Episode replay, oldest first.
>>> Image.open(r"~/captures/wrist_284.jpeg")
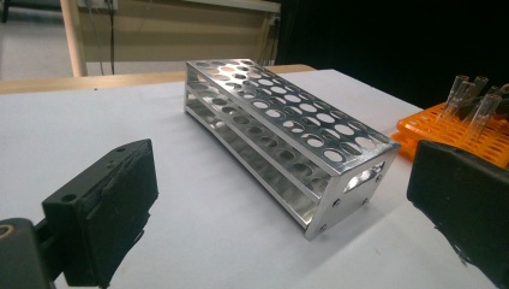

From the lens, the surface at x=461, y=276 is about 8.6 inches away.
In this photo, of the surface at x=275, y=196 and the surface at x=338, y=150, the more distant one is the surface at x=275, y=196.
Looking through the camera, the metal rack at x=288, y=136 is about 8.4 inches away.
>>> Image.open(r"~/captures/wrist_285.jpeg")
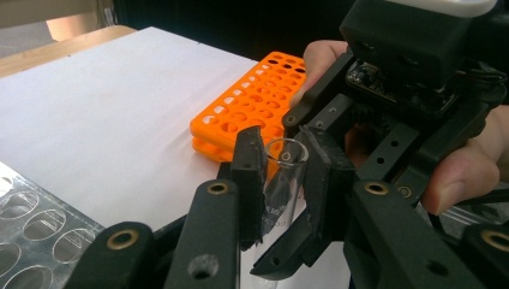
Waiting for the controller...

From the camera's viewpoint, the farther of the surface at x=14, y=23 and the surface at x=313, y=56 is the surface at x=14, y=23.
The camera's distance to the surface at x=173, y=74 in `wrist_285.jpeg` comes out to 17.0 inches.
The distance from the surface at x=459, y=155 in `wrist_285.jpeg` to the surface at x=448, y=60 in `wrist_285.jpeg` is 1.9 inches.
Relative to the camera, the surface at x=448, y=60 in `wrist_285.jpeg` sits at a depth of 3.4 inches.
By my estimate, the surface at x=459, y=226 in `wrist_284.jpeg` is 2.9 inches from the camera.
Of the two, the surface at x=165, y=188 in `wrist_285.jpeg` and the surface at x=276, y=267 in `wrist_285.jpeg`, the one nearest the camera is the surface at x=276, y=267 in `wrist_285.jpeg`.
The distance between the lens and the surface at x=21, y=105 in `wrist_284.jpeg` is 12.1 inches.
